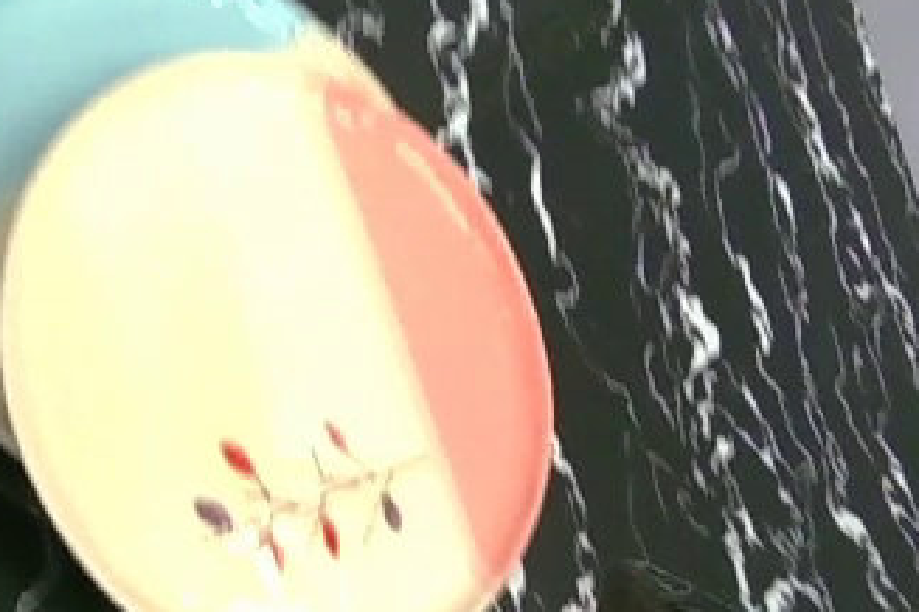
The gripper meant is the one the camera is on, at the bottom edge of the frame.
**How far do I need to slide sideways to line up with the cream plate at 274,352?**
0.7 cm to the left

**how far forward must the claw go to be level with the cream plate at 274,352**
Roughly 17.4 cm

